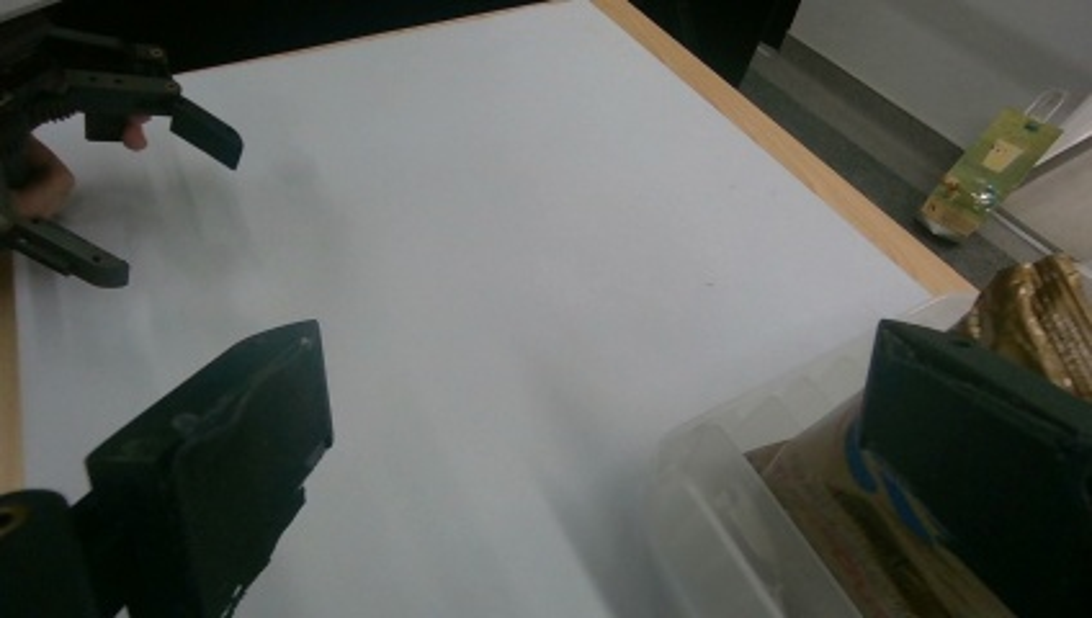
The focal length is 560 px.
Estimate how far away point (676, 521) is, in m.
0.22
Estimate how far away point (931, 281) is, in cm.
39.8
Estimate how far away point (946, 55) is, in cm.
135.3
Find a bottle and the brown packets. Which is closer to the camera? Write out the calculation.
Bottle: pixel (990, 176), depth ≈ 121.9 cm
Brown packets: pixel (1046, 315), depth ≈ 11.5 cm
Depths: 11.5 < 121.9
Closer to the camera: brown packets
